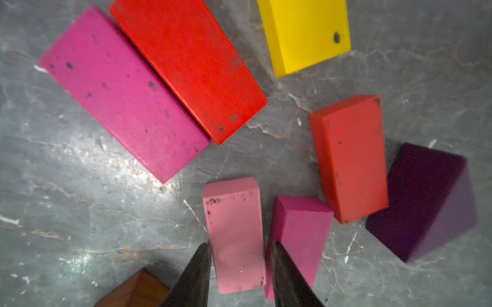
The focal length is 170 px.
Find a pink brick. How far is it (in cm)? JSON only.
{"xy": [93, 61], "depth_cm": 6.3}
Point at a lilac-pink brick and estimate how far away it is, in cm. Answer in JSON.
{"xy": [303, 216], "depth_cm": 9.3}
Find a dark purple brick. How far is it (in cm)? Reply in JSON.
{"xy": [431, 212], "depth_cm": 8.7}
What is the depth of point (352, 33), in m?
0.086
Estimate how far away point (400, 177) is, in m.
0.103
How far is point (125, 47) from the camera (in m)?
0.063
